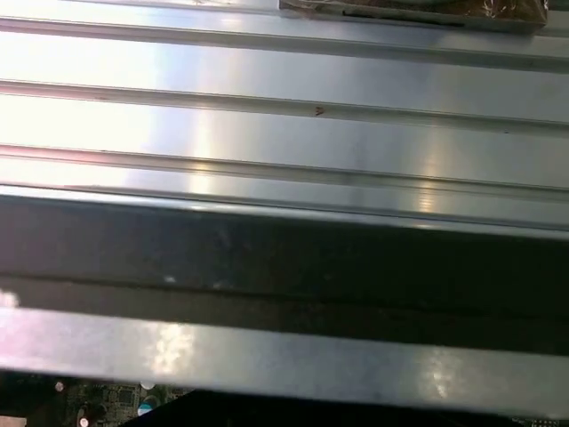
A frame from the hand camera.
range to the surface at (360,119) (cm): 21.4
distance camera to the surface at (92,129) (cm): 21.3
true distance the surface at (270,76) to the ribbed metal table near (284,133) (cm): 3.7
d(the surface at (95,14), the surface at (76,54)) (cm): 2.7
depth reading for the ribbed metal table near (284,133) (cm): 21.3
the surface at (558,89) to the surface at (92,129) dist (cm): 28.3
